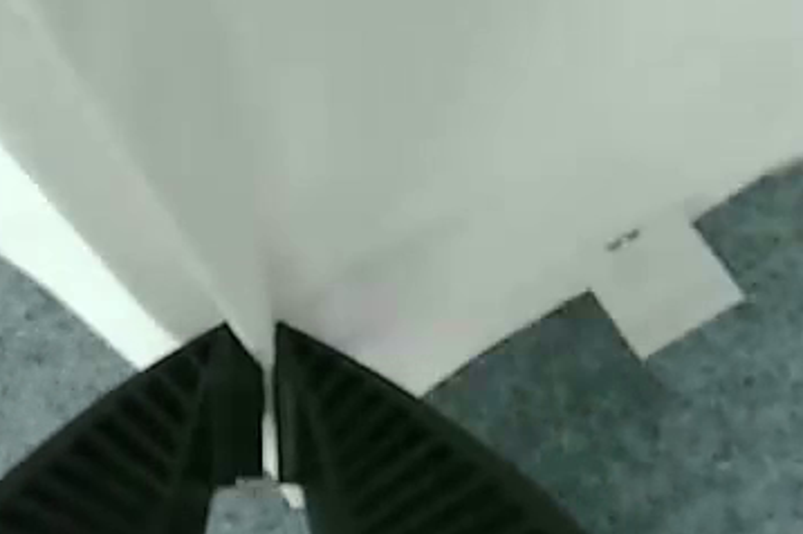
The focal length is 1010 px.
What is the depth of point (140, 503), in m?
0.098
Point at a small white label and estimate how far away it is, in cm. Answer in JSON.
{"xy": [662, 281], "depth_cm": 18.0}
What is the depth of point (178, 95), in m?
0.152
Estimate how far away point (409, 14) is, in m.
0.148
